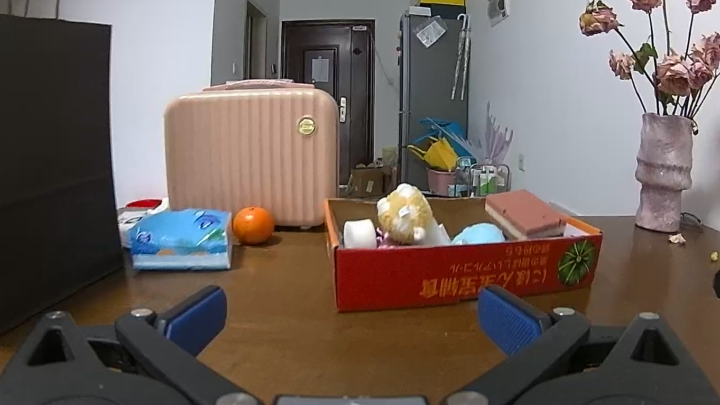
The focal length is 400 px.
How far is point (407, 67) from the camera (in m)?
3.10
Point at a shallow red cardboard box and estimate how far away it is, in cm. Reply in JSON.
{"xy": [462, 268], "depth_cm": 39.3}
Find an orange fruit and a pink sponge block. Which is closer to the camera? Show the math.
Orange fruit: at (254, 224), depth ≈ 58.1 cm
Pink sponge block: at (526, 212), depth ≈ 47.5 cm
Depths: 47.5 < 58.1
Closer to the camera: pink sponge block
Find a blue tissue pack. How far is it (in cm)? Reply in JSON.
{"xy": [181, 239], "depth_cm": 46.6}
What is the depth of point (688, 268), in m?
0.45
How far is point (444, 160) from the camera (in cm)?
276.5
